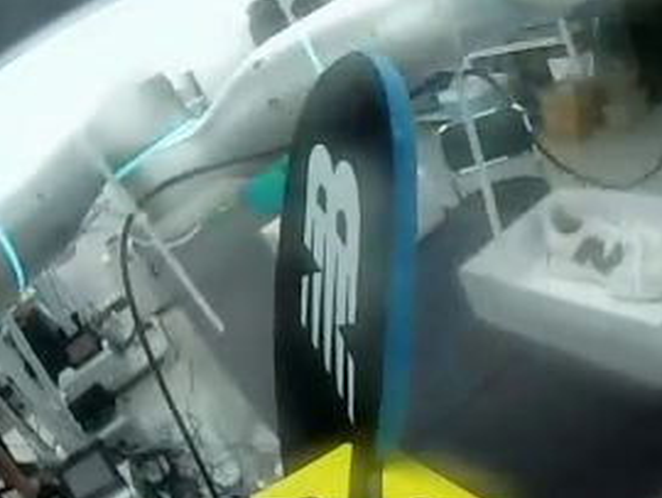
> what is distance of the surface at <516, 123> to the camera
It's 1.690 metres away.
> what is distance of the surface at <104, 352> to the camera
It's 3.075 metres away.
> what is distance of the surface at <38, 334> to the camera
It's 3.239 metres away.
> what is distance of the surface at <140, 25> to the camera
It's 3.984 metres away.
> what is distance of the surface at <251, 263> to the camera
It's 1.669 metres away.
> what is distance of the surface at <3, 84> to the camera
It's 3.503 metres away.
